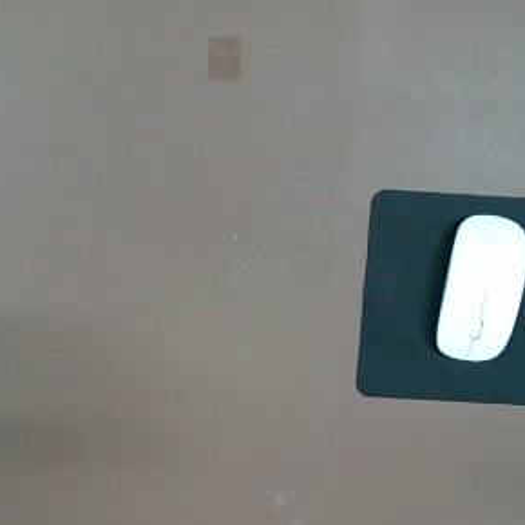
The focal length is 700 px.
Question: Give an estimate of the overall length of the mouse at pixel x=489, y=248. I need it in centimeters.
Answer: I'd guess 11.3 cm.

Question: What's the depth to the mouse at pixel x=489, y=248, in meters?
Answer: 0.528 m, roughly.

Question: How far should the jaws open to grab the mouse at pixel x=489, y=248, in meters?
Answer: I'd say 0.060 m.

